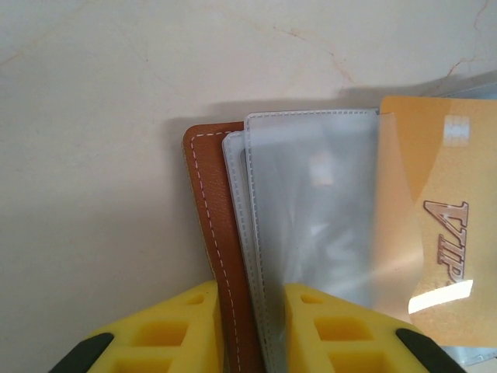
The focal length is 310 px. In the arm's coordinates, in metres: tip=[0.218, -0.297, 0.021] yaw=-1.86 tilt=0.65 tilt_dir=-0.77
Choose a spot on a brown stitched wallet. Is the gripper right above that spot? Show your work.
Brown stitched wallet: at (203, 140)
Going straight down, the gripper lands at: (253, 299)
Offset right in the picture ≈ -0.016 m
Offset up in the picture ≈ 0.047 m
Picture right, in the arm's axes = (cos(yaw), sin(yaw)) = (cos(-1.86), sin(-1.86)) = (-0.285, -0.958)
Picture up, in the arm's axes = (-sin(yaw), cos(yaw)) = (0.958, -0.285)
Move = offset right * picture right + offset up * picture up = -0.016 * (-0.285, -0.958) + 0.047 * (0.958, -0.285) = (0.050, 0.002) m
Goal = tip + move = (0.218, -0.297) + (0.050, 0.002) = (0.268, -0.295) m
Length of the move = sqrt(0.050^2 + 0.002^2) = 0.050 m
Lined up (within 0.02 m)? 0.050 >= 0.02, so no
